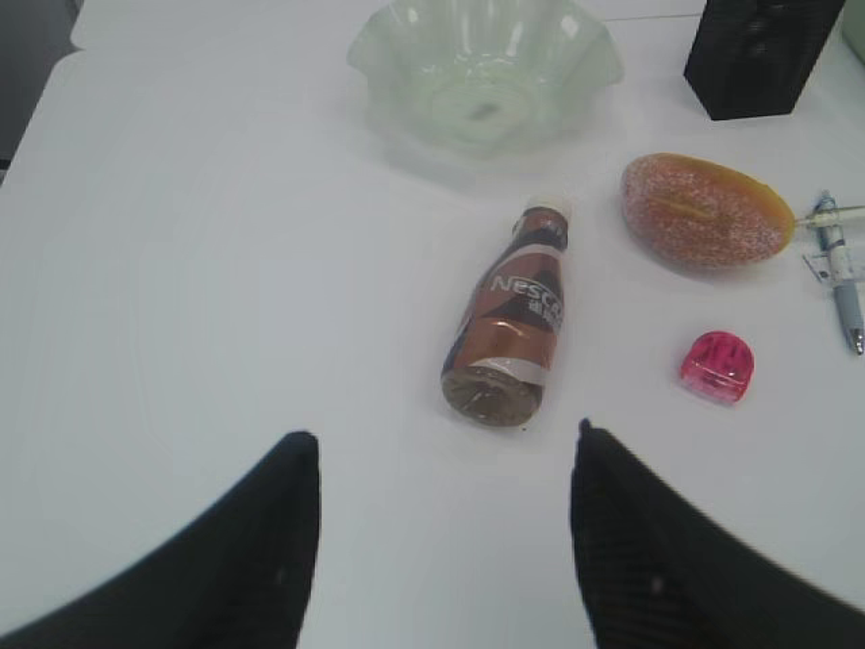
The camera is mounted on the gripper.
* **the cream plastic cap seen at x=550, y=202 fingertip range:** 350 mm
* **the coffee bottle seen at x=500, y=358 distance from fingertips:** 232 mm
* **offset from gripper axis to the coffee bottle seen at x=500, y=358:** 31 mm right and 81 mm down
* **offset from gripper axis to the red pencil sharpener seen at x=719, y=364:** 165 mm right and 104 mm down
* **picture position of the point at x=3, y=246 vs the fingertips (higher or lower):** higher
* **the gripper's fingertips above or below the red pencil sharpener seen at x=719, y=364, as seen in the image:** below
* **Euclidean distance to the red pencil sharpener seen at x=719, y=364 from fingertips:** 323 mm
